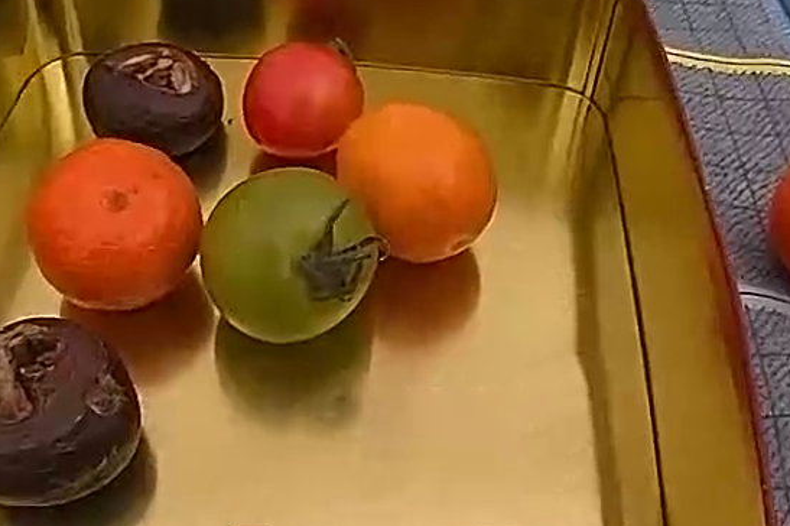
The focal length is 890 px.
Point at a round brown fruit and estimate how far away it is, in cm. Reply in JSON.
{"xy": [36, 414], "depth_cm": 15.6}
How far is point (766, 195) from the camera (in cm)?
24.3
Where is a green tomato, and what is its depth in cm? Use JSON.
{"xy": [293, 250], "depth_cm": 17.6}
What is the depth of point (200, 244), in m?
0.20
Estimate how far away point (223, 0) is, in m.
0.24
